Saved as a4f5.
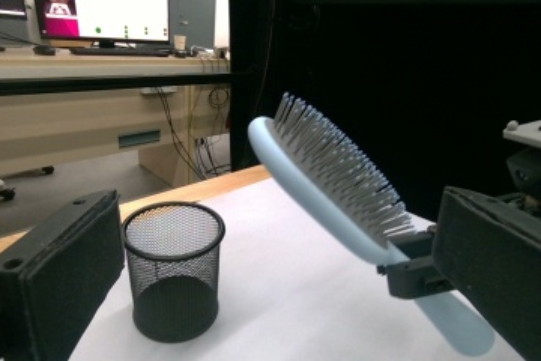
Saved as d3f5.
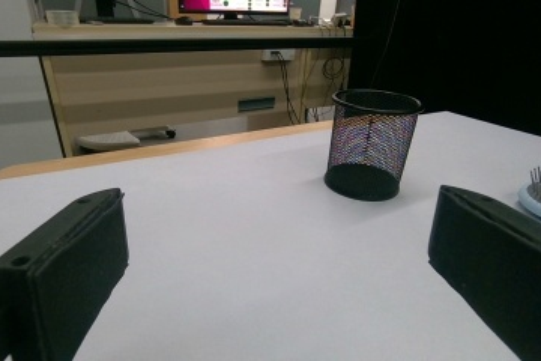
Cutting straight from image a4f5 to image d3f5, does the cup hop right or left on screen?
Right.

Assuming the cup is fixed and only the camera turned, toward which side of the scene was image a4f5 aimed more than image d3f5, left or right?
Right.

